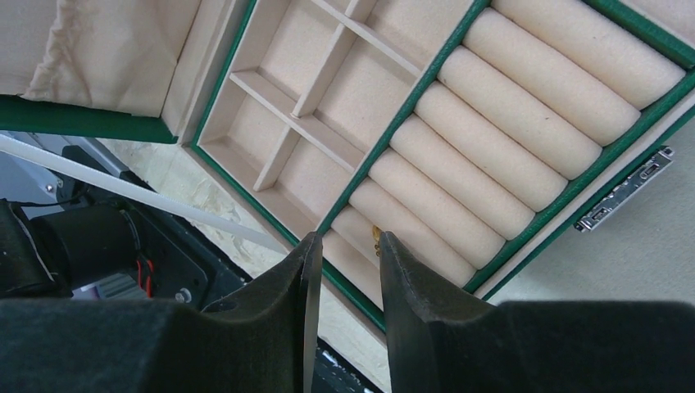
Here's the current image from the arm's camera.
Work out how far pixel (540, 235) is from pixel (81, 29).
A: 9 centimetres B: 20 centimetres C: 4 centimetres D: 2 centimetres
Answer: B
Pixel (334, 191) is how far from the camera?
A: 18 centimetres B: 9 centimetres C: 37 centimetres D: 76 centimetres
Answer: A
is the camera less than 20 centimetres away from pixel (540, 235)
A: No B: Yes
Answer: B
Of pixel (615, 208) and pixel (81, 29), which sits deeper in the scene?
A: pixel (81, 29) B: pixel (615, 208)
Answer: A
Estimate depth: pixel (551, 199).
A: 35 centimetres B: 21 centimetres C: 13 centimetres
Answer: C
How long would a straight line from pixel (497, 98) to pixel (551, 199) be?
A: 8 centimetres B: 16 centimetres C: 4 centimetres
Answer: C
